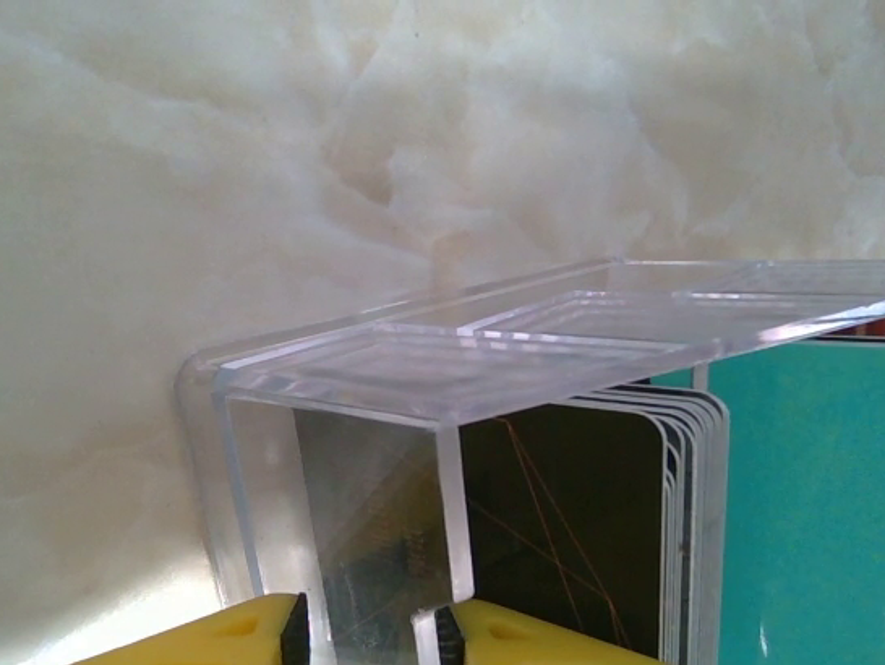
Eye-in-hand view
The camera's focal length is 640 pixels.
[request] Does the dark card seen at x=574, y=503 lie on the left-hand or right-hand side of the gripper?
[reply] Right.
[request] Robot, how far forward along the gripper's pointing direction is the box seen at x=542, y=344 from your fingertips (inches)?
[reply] 0.9 inches.
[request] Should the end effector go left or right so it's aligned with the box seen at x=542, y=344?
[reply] Right.
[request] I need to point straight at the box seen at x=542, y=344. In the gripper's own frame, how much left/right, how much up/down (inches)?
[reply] Right 1.0 inches / up 1.4 inches.
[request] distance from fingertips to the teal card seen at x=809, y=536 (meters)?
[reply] 0.063 meters.
